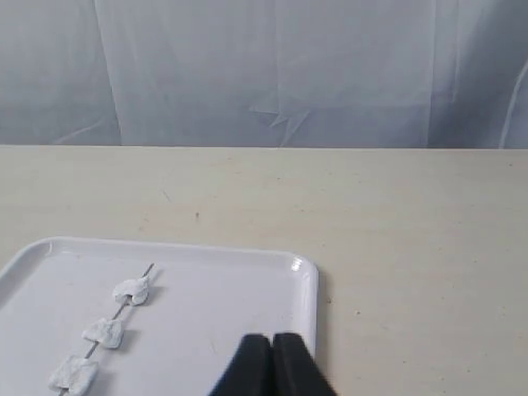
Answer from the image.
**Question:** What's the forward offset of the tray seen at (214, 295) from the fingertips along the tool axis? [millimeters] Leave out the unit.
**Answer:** 281

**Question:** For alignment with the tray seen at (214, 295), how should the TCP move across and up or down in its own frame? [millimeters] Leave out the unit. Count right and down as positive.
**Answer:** -46, 125

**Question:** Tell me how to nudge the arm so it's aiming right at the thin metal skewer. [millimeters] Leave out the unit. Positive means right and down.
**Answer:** -134, 143

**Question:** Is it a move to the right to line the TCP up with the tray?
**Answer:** no

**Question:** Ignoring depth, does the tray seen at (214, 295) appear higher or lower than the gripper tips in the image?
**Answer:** higher

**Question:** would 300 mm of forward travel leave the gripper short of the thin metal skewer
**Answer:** no

